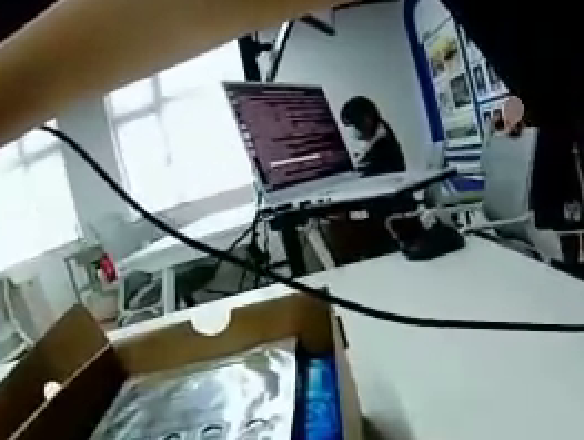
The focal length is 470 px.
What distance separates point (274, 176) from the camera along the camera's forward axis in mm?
856

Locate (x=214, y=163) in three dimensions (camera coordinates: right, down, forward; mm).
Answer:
(-735, -548, 4386)

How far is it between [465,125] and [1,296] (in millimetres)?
3641

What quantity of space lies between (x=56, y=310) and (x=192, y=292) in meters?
2.629

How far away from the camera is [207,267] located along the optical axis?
2.606 metres

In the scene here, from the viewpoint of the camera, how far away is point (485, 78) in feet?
9.924

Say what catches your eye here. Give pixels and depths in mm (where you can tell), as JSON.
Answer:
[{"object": "black cable", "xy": [343, 296]}, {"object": "laptop", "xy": [289, 134], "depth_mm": 942}]

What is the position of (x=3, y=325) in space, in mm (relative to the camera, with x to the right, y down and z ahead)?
(-1828, 551, 2473)

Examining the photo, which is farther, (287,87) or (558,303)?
(287,87)

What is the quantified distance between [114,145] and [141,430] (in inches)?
178.07

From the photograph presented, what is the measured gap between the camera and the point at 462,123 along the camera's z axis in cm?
369.5

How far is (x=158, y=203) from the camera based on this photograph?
4.385 metres

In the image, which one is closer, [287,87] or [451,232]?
[451,232]

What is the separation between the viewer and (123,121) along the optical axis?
4.323m

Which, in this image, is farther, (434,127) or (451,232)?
(434,127)

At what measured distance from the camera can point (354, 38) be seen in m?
4.206

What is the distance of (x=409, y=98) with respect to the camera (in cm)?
428.5

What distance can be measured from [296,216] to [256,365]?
0.528 m
